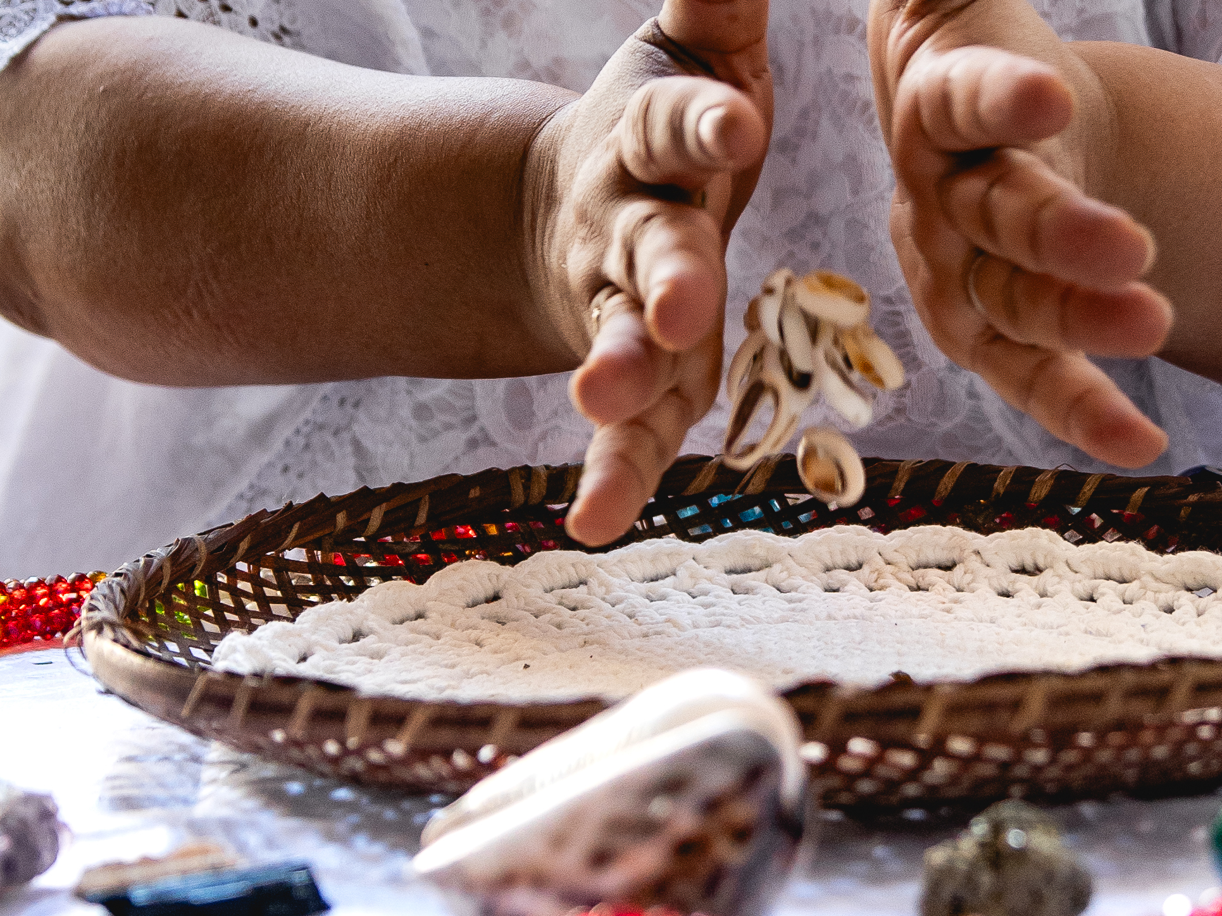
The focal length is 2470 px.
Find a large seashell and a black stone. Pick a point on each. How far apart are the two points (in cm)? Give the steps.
Large seashell: at (635, 814), depth: about 52.2 cm
Black stone: at (216, 899), depth: about 57.0 cm
Difference in the image plane: about 10.4 cm
Depth difference = 57.0 - 52.2 = 4.8 cm
Distance = sqrt(difference in the image plane^2 + depth difference^2) = sqrt(10.4^2 + 4.8^2) = 11.5 cm
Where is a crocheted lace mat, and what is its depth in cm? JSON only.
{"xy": [803, 612], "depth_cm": 79.5}
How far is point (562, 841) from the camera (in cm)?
52.6
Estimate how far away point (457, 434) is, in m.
1.17
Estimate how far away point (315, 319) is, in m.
1.01
